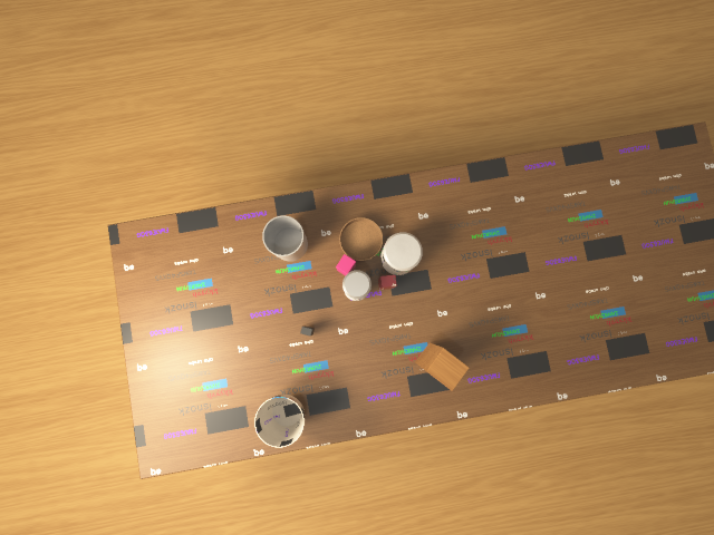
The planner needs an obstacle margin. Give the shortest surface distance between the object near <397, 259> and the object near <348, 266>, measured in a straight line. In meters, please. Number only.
0.05
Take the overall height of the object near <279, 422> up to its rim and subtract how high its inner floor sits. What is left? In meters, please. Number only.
0.10
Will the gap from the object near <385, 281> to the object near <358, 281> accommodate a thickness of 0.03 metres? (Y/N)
N
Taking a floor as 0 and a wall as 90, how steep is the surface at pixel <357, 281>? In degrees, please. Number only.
0
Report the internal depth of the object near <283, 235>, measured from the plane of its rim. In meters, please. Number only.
0.11
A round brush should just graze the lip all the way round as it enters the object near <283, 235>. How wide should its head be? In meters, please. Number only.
0.07
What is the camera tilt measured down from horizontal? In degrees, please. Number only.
84
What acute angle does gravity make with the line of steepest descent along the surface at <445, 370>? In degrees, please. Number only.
90
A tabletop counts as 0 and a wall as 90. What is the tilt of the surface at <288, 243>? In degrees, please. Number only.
0
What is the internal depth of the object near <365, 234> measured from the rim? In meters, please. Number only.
0.02
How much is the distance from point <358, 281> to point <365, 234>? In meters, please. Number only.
0.17
